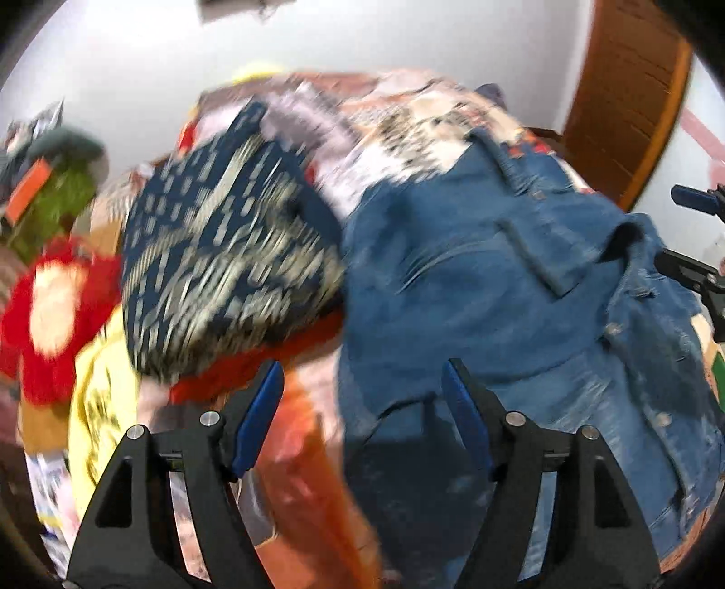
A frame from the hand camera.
depth of the navy patterned garment at <226, 253>
0.186 m.
depth of the point at <164, 275>
0.173 m.
depth of the point at <282, 334>
0.216 m.
depth of the point at <522, 226>
0.256 m.
depth of the point at <479, 261>
0.210 m.
depth of the point at <464, 305>
0.189 m.
Is it the point at <501, 358> or the point at <554, 417> that's farther from the camera?
The point at <501, 358>.
